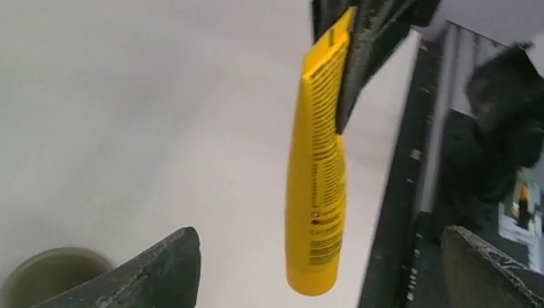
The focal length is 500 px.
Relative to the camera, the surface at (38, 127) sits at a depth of 45.8 cm.
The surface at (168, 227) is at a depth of 41.6 cm.
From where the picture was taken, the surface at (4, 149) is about 43.6 cm away.
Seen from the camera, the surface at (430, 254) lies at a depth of 44.5 cm.
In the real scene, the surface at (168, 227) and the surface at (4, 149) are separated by 15.2 cm, point to point.
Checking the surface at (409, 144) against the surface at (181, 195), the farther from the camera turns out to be the surface at (409, 144).
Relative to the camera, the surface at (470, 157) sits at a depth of 47.7 cm.
